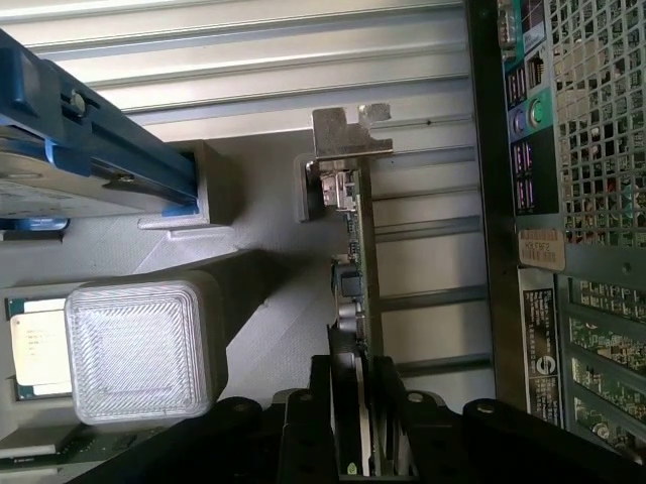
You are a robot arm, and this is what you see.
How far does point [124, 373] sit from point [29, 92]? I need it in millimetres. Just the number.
56

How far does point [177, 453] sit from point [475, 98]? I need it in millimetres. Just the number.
202

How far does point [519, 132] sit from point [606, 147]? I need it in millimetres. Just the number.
60

